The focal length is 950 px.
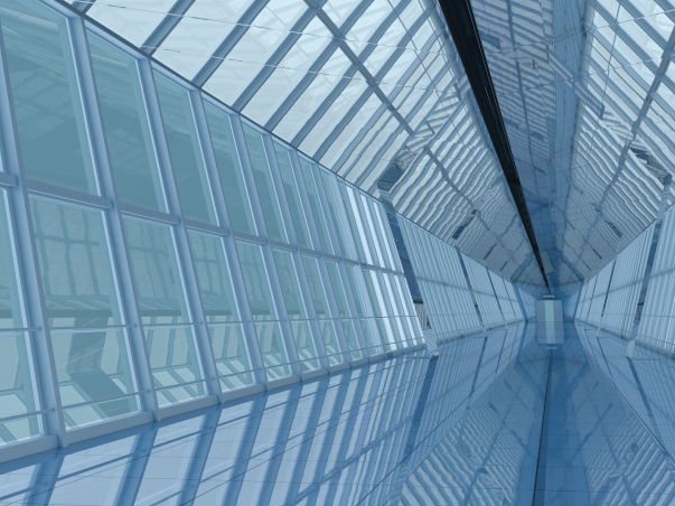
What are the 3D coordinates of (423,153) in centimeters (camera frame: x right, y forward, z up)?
(158, 1754, 180)

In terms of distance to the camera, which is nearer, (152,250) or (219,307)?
(219,307)

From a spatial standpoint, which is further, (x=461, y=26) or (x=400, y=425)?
(x=400, y=425)

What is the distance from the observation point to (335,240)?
2265cm

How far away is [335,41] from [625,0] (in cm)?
310

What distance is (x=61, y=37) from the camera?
40.0 m

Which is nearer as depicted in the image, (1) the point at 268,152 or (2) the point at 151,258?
(1) the point at 268,152

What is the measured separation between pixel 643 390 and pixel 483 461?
7.41 m

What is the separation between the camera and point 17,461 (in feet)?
25.8

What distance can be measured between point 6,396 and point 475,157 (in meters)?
25.3

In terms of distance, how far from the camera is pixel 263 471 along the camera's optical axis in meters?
7.32

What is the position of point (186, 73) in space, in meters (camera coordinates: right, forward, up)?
(-2.23, 13.84, 2.60)

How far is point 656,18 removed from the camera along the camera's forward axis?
9213mm

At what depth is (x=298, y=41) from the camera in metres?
10.3

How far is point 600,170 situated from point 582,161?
196cm

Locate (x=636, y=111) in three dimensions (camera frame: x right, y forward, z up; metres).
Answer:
(4.49, 14.03, 2.07)

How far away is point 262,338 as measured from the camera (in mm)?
30290

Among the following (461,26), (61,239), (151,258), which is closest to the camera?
(461,26)

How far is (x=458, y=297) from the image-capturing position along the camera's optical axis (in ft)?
143

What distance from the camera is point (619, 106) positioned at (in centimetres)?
1344

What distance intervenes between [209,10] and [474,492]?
216 inches

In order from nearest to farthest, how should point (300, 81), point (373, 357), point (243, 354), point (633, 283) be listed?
point (300, 81)
point (373, 357)
point (243, 354)
point (633, 283)

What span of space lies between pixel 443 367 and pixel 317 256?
3390mm
